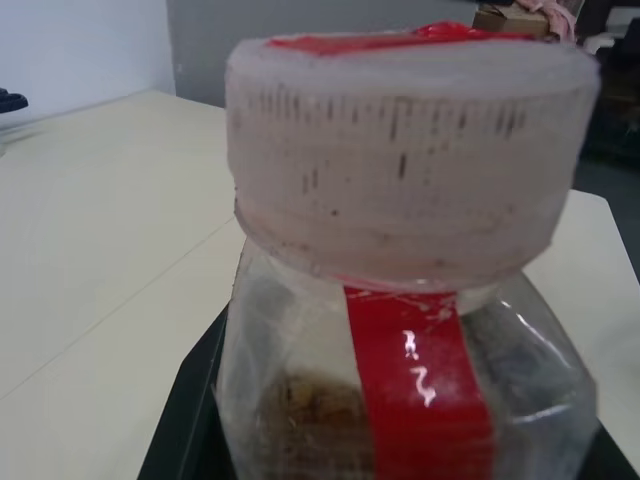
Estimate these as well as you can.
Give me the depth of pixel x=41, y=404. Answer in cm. Roughly 23.2 cm from the viewpoint.
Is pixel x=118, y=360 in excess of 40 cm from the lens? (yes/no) no
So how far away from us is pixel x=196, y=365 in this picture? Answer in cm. That's 6.7 cm.
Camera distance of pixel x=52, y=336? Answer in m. Close to 0.273 m.
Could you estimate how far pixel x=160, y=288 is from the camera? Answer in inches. 12.9 in.
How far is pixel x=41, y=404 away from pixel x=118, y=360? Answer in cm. Somewhere around 4.7 cm.
